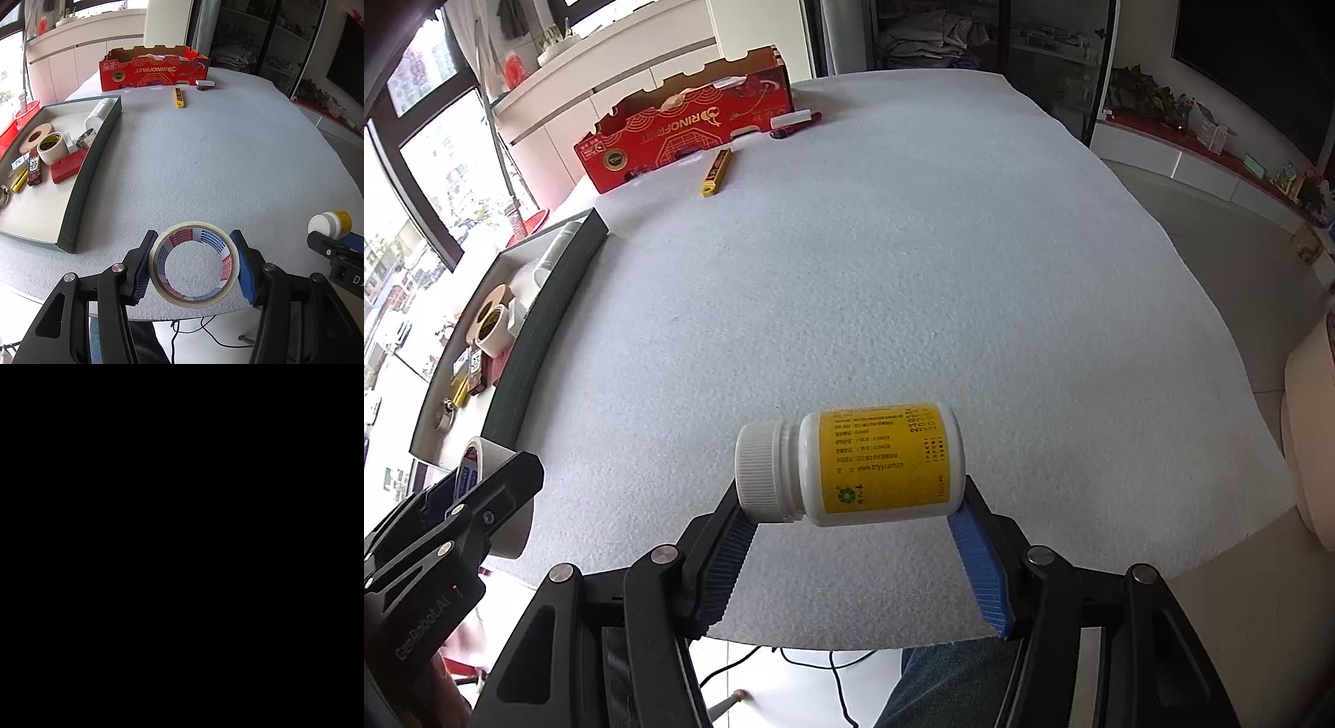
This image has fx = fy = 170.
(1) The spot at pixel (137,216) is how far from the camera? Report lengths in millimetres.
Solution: 185
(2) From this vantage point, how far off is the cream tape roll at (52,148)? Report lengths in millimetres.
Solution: 191
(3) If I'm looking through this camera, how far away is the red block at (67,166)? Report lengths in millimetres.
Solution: 201
